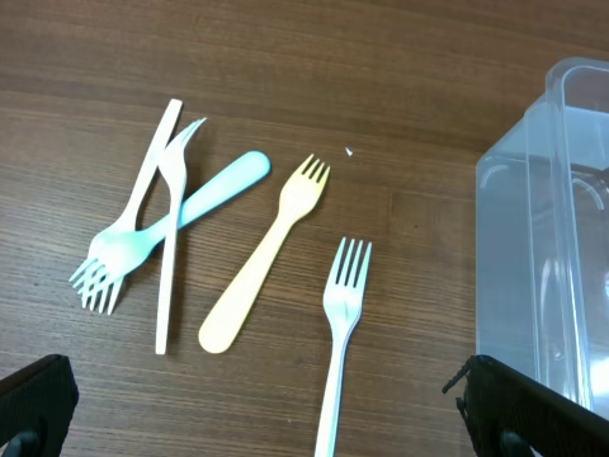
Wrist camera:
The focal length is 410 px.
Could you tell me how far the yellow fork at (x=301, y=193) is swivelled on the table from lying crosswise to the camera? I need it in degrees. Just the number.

63

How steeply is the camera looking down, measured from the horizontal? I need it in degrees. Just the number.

69

